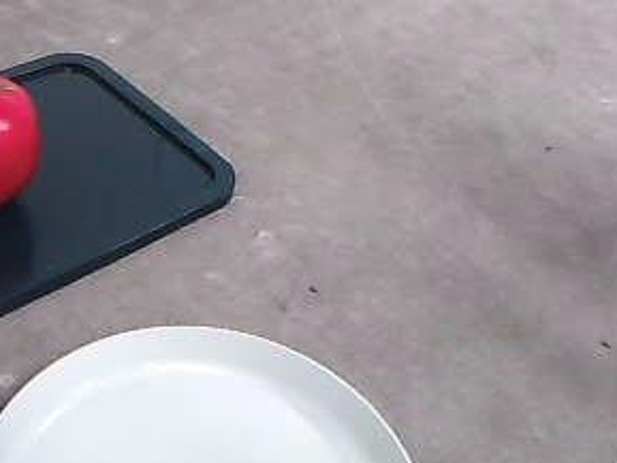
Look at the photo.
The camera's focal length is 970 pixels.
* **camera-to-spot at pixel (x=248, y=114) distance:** 64.0 centimetres
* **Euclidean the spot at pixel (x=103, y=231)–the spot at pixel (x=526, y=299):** 24.3 centimetres
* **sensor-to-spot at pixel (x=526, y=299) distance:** 56.3 centimetres
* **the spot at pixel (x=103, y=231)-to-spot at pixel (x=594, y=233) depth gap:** 11.4 centimetres
